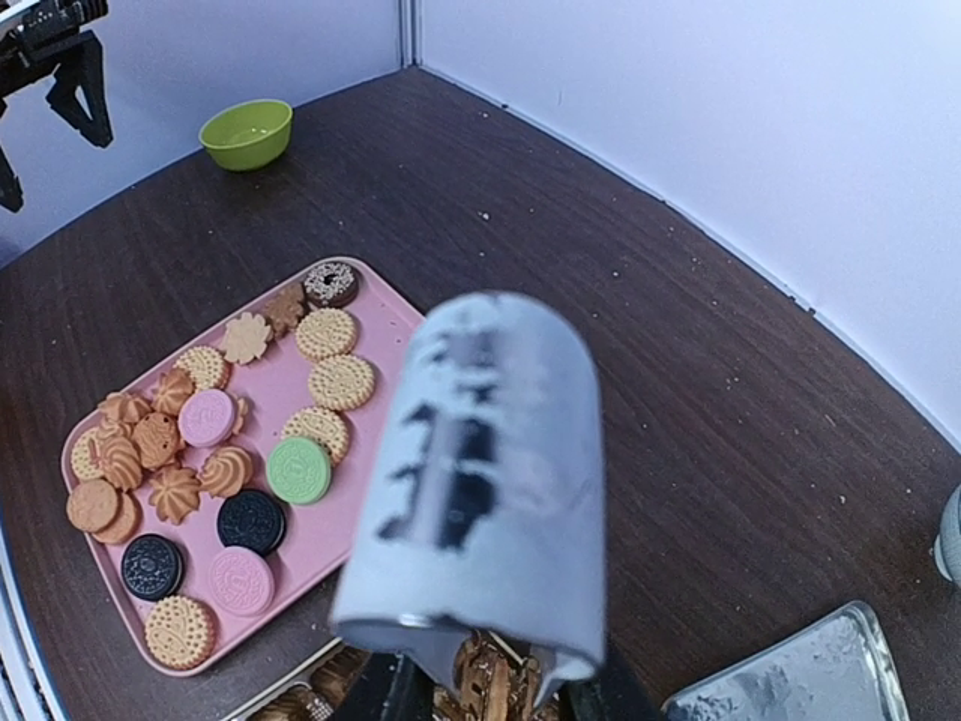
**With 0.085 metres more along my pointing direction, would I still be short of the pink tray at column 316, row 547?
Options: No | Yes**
Yes

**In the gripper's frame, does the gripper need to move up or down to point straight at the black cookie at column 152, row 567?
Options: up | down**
down

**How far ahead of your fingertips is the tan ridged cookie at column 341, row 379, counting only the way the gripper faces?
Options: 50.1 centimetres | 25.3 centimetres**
25.3 centimetres

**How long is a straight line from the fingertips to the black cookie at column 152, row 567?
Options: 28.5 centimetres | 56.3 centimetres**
28.5 centimetres

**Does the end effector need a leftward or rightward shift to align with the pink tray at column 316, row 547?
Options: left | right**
left

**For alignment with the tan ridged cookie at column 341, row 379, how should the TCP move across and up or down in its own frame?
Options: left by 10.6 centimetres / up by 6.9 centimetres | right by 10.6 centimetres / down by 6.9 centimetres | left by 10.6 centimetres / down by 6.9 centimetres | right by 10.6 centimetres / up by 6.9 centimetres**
left by 10.6 centimetres / down by 6.9 centimetres

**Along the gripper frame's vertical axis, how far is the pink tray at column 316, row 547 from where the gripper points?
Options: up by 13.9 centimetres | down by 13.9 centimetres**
down by 13.9 centimetres

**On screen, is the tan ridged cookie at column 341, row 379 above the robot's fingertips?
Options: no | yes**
yes

